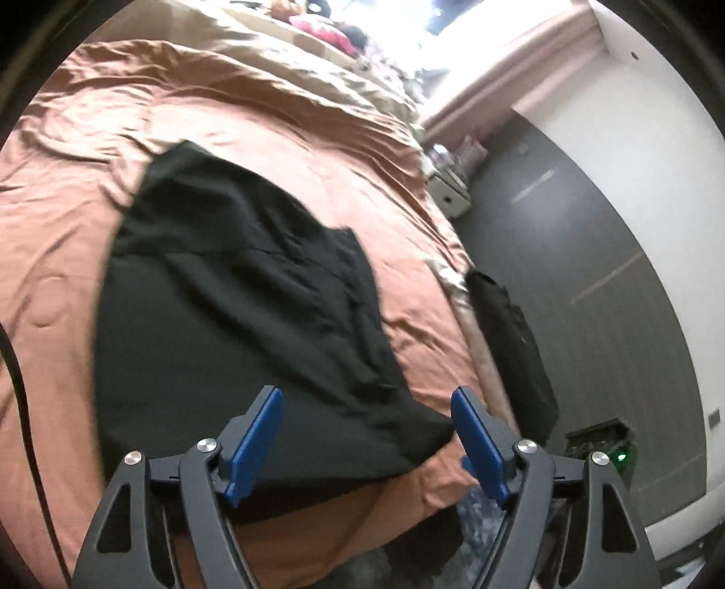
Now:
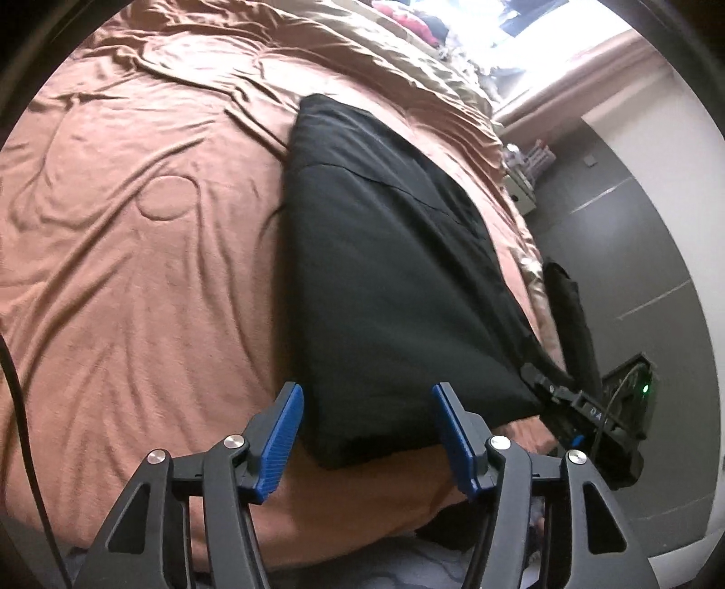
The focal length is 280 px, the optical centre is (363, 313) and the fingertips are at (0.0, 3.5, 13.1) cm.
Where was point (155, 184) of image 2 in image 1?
[38, 289]
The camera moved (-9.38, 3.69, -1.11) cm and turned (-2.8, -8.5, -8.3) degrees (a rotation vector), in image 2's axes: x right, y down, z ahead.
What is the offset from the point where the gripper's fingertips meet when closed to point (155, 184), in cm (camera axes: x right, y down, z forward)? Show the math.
Match in image 1: (38, 289)
Lens distortion: large, but it has little effect on this depth
Corrected for the turn = (38, 289) rotated by (2.8, 8.5, 8.3) degrees = (126, 241)
Disparity in y = 241 - 184 = 57 px
Pixels from centre = 241 - 313 = -72 px
Depth = (focal length · move down - pixels from centre · move ahead) / disparity = (280 · 3.69 - (-72) · (-1.11)) / 57 = (1033.2 - 79.92) / 57 = 953.28 / 57 = 16.7 cm
Right of the camera ≈ -17.5 cm
Down from the camera ≈ -10.8 cm
Offset = (right, down, depth) - fingertips = (-17.5, -10.8, 16.7) - (0.0, 3.5, 13.1) = (-17.5, -14.3, 3.6) cm
Is that point where the fingertips would close? no
